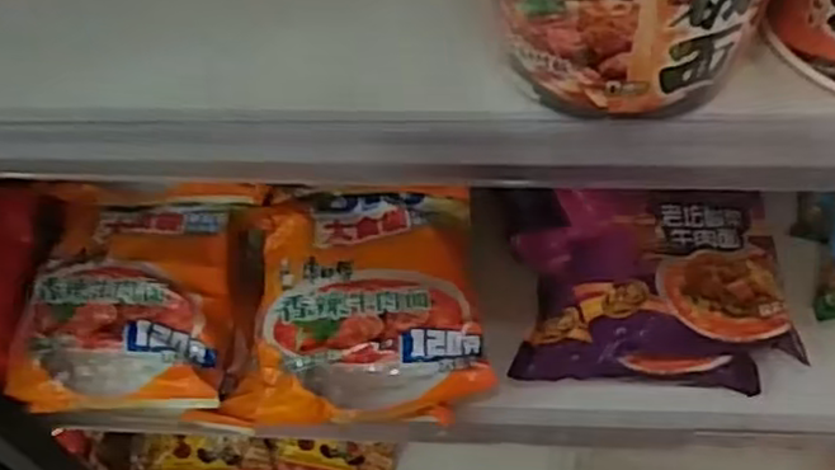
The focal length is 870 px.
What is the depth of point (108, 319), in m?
0.598
